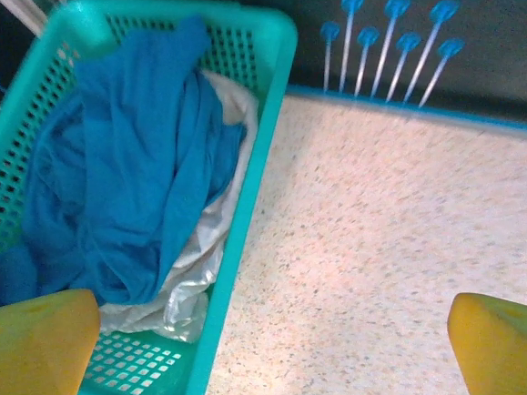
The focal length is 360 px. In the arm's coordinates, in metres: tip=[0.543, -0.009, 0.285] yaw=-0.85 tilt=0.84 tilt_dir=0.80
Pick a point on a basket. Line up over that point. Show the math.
Basket: at (140, 365)
Going straight down, the gripper lands at: (296, 314)
Gap right in the image ≈ -0.128 m
Gap up in the image ≈ -0.042 m
Image right, in the arm's axes = (cos(yaw), sin(yaw)) = (cos(-0.85), sin(-0.85)) = (0.660, -0.751)
Image up, in the arm's axes = (-sin(yaw), cos(yaw)) = (0.751, 0.660)
Move = gap right · image right + gap up · image up = -0.128 · (0.660, -0.751) + (-0.042) · (0.751, 0.660) = (-0.116, 0.068) m
New position = tip + move = (0.543, -0.009) + (-0.116, 0.068) = (0.427, 0.059) m
Length of the move = √((-0.116)² + 0.068²) = 0.134 m
Already lined up (within 0.02 m)? 0.134 ≥ 0.02, so no
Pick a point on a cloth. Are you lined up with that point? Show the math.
Cloth: at (174, 315)
Going straight down, the gripper lands at: (296, 314)
Gap right in the image ≈ -0.106 m
Gap up in the image ≈ -0.003 m
Image right, in the arm's axes = (cos(yaw), sin(yaw)) = (cos(-0.85), sin(-0.85)) = (0.660, -0.751)
Image up, in the arm's axes = (-sin(yaw), cos(yaw)) = (0.751, 0.660)
Move = gap right · image right + gap up · image up = -0.106 · (0.660, -0.751) + (-0.003) · (0.751, 0.660) = (-0.072, 0.078) m
New position = tip + move = (0.543, -0.009) + (-0.072, 0.078) = (0.471, 0.069) m
Length of the move = √((-0.072)² + 0.078²) = 0.106 m
Lined up (within 0.02 m)? 0.106 ≥ 0.02, so no
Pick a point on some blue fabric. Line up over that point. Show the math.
Blue fabric: at (132, 156)
Going straight down, the gripper lands at: (296, 314)
Gap right in the image ≈ -0.142 m
Gap up in the image ≈ 0.132 m
Image right, in the arm's axes = (cos(yaw), sin(yaw)) = (cos(-0.85), sin(-0.85)) = (0.660, -0.751)
Image up, in the arm's axes = (-sin(yaw), cos(yaw)) = (0.751, 0.660)
Move = gap right · image right + gap up · image up = -0.142 · (0.660, -0.751) + 0.132 · (0.751, 0.660) = (0.005, 0.194) m
New position = tip + move = (0.543, -0.009) + (0.005, 0.194) = (0.548, 0.185) m
Length of the move = √(0.005² + 0.194²) = 0.194 m
Already lined up (within 0.02 m)? 0.194 ≥ 0.02, so no
